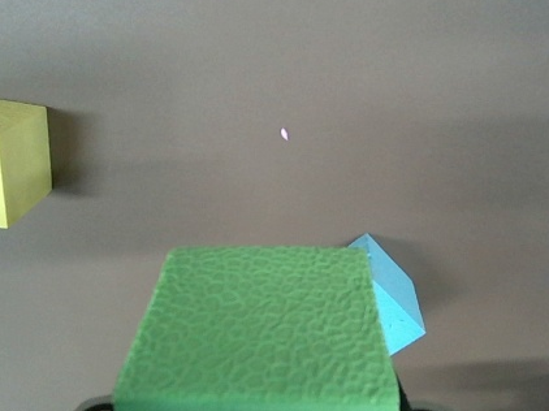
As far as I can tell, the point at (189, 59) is 32.7 cm from the camera.
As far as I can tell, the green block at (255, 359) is 11.5 cm from the camera.
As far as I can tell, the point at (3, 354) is 45.4 cm from the camera.
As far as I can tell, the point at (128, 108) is 34.5 cm from the camera.
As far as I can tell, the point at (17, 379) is 46.6 cm from the camera.
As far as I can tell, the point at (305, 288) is 13.7 cm from the camera.
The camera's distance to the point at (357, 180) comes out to 35.4 cm.
